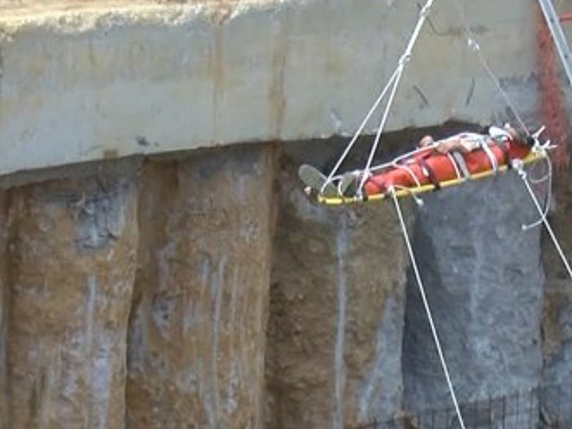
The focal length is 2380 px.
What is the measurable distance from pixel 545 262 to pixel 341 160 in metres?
2.02

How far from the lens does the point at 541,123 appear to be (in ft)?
47.7

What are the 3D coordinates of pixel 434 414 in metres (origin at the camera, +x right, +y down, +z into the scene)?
(0.92, 1.23, 14.64)

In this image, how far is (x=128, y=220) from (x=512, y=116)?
267cm

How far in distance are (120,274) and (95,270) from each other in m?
0.15

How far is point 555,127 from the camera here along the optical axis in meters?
14.6

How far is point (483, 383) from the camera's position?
48.2 feet

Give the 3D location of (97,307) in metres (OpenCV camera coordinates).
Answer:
(-1.02, 0.50, 13.06)

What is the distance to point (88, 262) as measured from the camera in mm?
12998

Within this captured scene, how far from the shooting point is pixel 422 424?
14.6 meters

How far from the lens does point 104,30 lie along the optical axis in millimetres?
12753

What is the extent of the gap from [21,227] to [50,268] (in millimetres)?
273

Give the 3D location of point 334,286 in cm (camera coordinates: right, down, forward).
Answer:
(28, 42, 1398)

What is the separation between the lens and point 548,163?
14.4 m

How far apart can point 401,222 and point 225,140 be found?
1.39 meters

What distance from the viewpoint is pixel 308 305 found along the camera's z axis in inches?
552

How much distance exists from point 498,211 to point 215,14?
96.4 inches

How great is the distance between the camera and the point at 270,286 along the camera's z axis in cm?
1392
